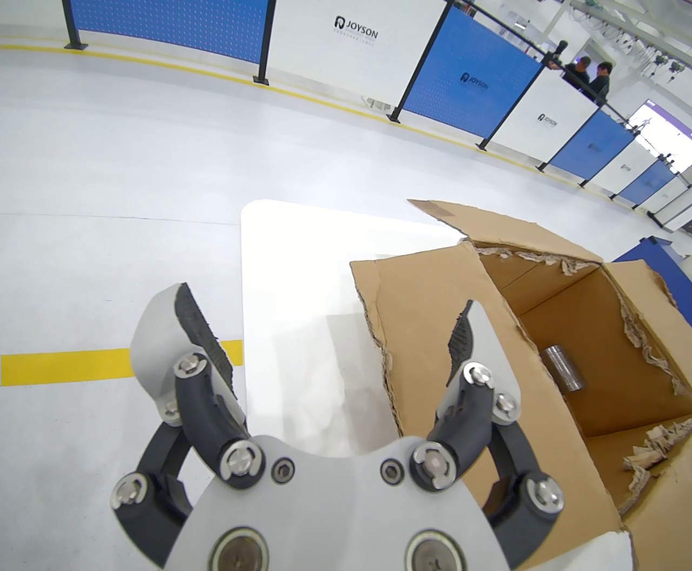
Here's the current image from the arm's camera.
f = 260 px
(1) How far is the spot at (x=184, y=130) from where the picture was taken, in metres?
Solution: 1.502 metres
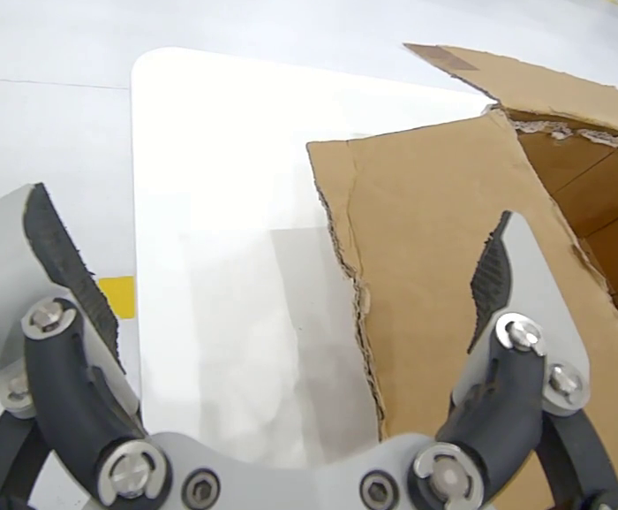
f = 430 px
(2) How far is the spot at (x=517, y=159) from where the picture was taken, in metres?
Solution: 0.237 metres
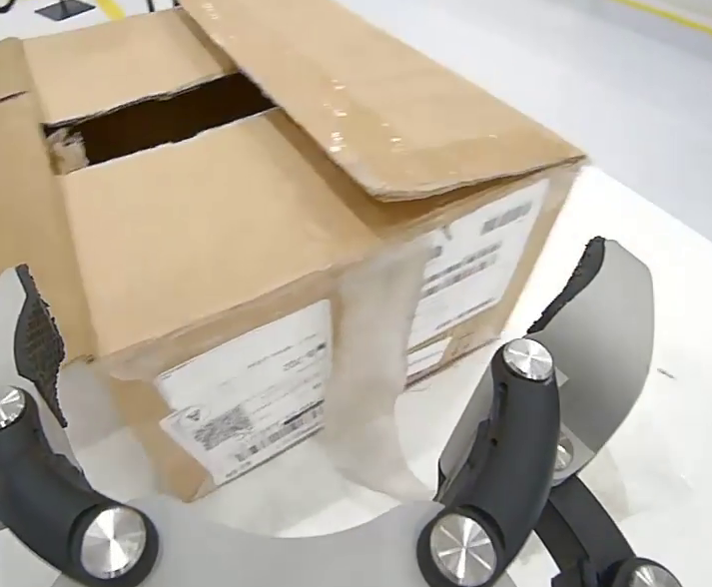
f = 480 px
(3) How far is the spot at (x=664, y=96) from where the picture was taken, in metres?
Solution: 1.823 metres
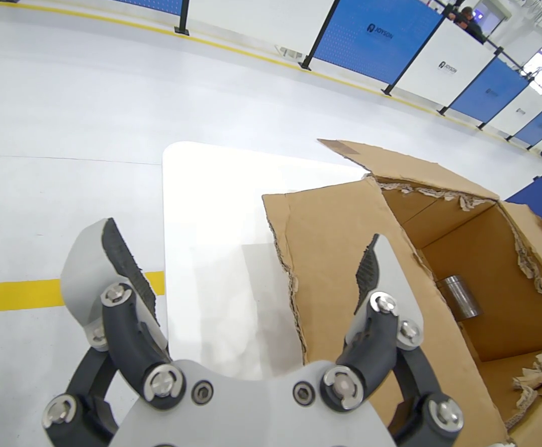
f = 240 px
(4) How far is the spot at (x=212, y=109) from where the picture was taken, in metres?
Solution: 1.669 metres
